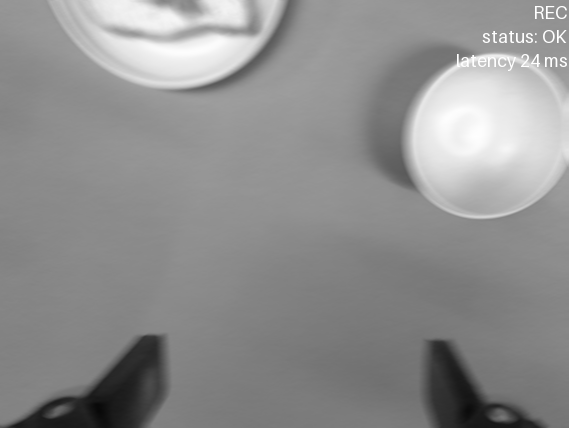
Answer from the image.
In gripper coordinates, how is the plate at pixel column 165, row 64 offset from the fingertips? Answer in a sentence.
Go 12.9 cm left, 15.6 cm up and 24.0 cm forward.
